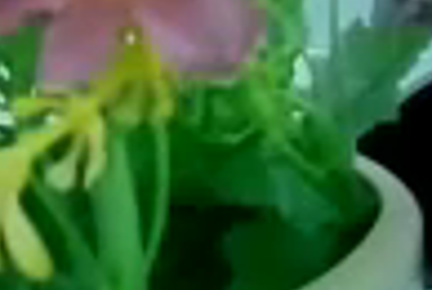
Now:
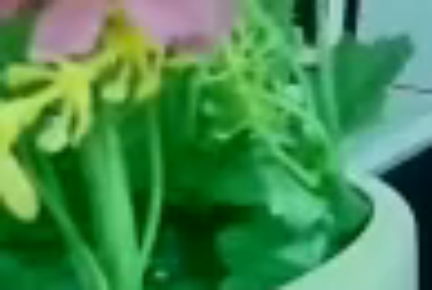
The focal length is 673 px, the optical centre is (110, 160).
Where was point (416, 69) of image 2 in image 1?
out of view
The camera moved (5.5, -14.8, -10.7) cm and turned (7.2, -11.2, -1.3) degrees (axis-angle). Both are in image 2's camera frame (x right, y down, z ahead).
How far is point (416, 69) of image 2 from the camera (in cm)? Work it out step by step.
In image 1: out of view, so can't triangulate
Depth by eye ≈ 235.7 cm
